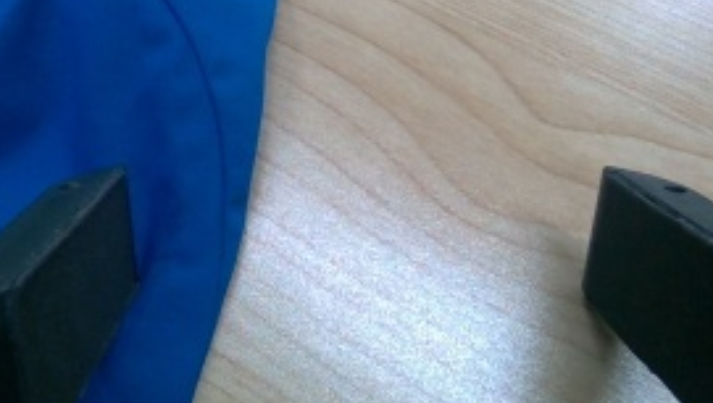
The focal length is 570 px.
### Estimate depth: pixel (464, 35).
Pixel (464, 35) sits about 12.9 cm away.

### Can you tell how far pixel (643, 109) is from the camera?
Approximately 12.4 cm.

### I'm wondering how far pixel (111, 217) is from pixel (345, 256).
It comes to 4.3 cm.

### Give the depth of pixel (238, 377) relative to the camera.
It's about 9.7 cm away.

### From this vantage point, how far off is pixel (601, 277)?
I'd estimate 9.6 cm.

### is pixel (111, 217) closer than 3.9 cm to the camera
No

